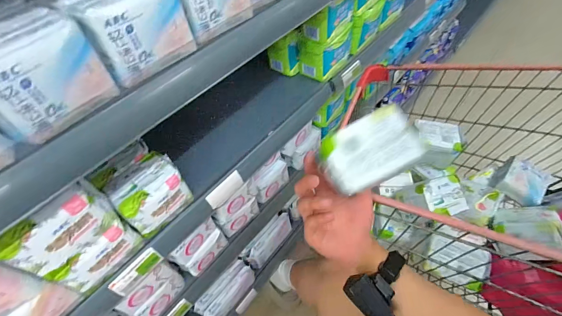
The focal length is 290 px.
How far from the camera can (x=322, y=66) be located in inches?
25.84

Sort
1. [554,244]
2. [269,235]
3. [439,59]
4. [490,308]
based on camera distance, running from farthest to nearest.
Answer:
[439,59] → [269,235] → [490,308] → [554,244]

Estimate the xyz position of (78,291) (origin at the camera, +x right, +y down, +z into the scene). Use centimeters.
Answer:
(-29.4, 19.4, 41.6)

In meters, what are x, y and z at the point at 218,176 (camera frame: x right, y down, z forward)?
(-0.124, 0.036, 0.568)

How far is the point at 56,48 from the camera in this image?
0.837 ft

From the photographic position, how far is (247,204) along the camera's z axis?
700mm

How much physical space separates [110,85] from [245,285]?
2.349 ft

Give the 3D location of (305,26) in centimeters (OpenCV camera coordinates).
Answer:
(5.2, -28.3, 61.9)

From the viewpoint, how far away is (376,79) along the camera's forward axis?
64.2cm

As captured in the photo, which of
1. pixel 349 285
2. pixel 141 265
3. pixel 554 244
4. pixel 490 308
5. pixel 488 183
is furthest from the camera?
pixel 488 183

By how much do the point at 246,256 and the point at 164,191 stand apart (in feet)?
1.63

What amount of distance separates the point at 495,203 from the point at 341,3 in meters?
0.54

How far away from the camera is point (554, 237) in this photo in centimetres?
53.3

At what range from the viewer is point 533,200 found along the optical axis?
0.64 metres

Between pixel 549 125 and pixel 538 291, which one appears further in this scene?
pixel 549 125

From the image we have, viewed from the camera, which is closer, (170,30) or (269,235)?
(170,30)

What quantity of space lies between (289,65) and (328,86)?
108 mm

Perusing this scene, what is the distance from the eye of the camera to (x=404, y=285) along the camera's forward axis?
1.312 ft

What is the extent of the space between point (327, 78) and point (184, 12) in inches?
16.40

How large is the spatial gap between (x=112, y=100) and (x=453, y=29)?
1.58 metres

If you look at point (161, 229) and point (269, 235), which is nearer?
point (161, 229)

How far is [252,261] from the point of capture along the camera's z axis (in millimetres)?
888

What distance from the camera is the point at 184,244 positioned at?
58.7 centimetres
